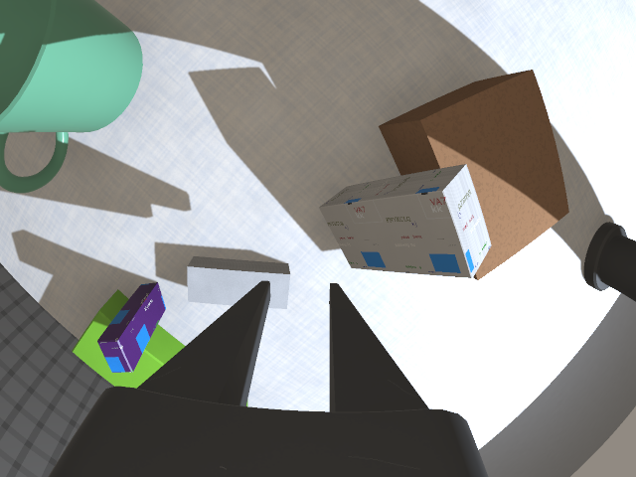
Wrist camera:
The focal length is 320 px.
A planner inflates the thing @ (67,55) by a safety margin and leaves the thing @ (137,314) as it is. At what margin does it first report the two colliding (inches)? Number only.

3.9

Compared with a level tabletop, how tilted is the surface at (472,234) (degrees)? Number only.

31

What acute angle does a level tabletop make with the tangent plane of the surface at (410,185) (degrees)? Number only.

90

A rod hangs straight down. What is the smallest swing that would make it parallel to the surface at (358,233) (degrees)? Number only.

31

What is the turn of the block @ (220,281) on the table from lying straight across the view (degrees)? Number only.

7

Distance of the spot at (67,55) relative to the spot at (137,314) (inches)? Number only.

6.3

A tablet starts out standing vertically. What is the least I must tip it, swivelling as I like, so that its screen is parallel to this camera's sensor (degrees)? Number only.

71

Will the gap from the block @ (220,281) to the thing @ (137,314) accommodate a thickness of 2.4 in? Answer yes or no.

no

